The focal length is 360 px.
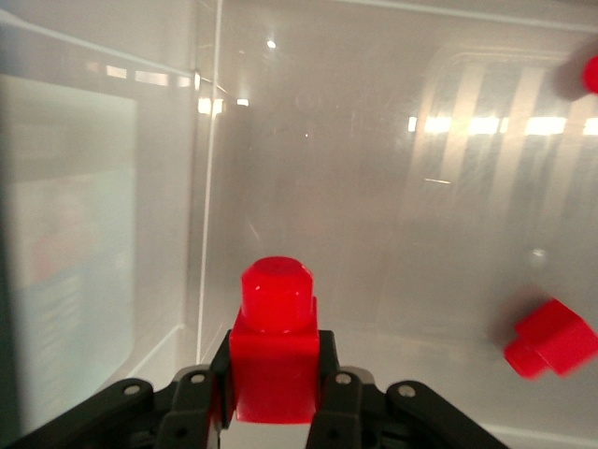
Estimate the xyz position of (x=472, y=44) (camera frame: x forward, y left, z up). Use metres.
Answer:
(0.232, -0.110, 0.119)

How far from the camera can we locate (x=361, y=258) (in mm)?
270

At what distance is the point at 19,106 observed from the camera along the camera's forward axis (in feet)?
0.830

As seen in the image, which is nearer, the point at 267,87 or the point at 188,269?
the point at 267,87

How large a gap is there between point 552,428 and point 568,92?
0.268 metres

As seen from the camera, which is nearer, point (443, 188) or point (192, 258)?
point (443, 188)

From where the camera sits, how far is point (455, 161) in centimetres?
25.0

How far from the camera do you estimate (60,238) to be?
0.912 feet

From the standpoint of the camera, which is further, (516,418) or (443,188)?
(516,418)

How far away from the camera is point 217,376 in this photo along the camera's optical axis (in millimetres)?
123

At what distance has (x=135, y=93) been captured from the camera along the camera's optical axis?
0.247 meters

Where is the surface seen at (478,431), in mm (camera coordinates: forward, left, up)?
(92, -45, -52)

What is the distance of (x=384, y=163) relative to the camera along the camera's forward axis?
9.94 inches

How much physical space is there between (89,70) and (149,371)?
0.236m

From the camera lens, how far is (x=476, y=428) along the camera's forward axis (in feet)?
0.305

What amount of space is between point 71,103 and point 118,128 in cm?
3.6

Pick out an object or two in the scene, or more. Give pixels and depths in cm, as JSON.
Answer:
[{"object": "red block", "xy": [276, 352], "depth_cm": 12.1}]

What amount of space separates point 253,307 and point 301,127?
0.159m
